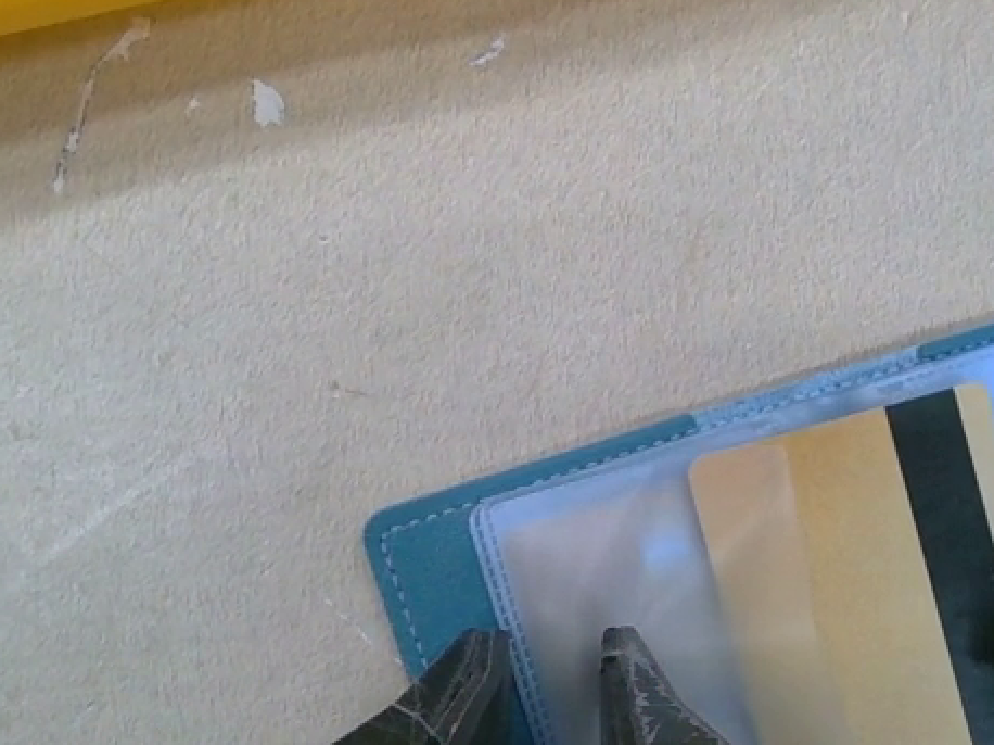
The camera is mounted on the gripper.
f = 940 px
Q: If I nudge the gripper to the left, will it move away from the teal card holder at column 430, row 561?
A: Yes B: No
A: B
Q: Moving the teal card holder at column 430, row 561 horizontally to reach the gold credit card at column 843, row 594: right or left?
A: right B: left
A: A
